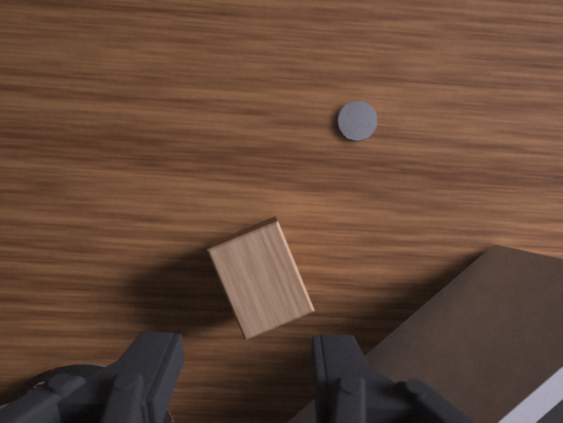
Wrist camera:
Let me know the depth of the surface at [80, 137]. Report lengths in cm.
16.5
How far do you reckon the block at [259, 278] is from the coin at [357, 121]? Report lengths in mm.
82
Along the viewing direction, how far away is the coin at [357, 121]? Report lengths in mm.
169
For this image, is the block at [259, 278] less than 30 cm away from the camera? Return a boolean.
true
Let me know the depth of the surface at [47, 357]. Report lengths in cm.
16.9
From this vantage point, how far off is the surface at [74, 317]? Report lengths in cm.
16.8
